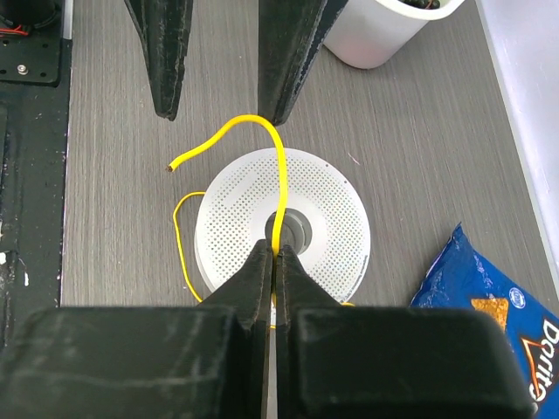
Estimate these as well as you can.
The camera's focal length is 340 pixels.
Prompt: Is it a move to the right to line the TCP up with the white perforated spool?
Response: nope

Prompt: How much further along its pointing direction must the tool tip go to reach the level of the white perforated spool?
Response: 162mm

